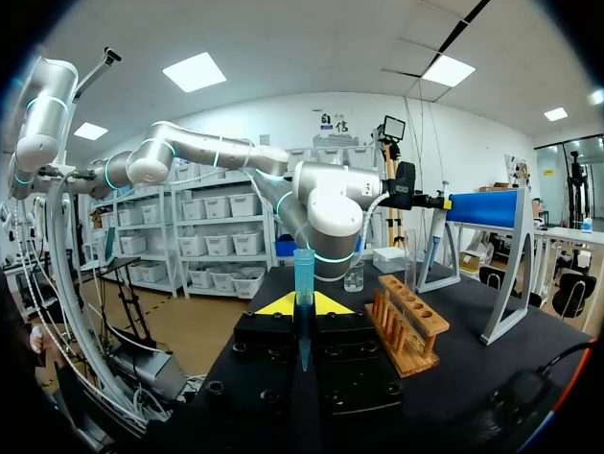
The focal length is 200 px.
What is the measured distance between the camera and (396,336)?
0.902 ft

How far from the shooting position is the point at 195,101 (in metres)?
2.154

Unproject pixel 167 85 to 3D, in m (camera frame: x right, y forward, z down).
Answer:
(-1.676, 1.605, -1.706)

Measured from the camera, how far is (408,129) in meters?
2.366

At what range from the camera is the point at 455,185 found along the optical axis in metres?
2.427

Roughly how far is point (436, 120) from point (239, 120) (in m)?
3.017

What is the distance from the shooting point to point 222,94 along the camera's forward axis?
2154 mm

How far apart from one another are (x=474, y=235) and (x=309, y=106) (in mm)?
3271

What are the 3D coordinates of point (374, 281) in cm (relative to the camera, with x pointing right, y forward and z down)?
(23.8, 62.2, 18.2)

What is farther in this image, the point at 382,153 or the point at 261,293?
the point at 382,153

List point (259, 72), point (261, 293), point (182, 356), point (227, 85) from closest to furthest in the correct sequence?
1. point (261, 293)
2. point (182, 356)
3. point (259, 72)
4. point (227, 85)

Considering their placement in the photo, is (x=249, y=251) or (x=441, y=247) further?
(x=441, y=247)

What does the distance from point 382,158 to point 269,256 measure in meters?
1.581

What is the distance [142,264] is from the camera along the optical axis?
7.721 feet

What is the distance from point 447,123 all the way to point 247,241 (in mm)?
3454

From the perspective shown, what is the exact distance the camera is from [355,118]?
2.391 meters

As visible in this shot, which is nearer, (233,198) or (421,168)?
(233,198)

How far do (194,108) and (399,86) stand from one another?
3.007 m

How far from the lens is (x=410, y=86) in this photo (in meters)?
2.018

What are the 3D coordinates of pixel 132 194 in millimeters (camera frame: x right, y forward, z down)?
(-2674, 2327, -482)

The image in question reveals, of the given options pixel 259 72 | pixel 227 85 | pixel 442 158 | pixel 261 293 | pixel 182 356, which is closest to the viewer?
pixel 261 293

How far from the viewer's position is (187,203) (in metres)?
2.095

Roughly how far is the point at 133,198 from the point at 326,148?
2.756 m
